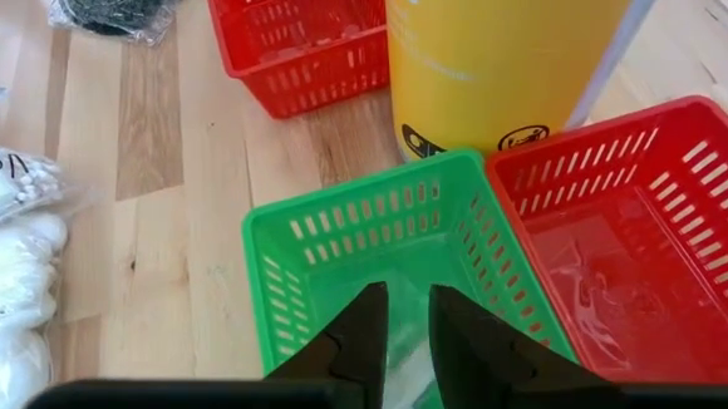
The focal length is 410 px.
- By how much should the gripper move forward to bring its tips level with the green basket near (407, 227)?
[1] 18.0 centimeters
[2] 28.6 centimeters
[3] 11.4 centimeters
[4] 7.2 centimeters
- 3
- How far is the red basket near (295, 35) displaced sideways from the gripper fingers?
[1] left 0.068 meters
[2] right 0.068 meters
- 1
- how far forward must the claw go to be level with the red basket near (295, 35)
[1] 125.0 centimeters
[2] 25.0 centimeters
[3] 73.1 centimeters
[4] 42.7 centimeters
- 2
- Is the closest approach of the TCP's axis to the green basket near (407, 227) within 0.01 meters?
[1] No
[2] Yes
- 1
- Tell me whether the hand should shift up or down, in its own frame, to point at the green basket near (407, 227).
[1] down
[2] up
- 1
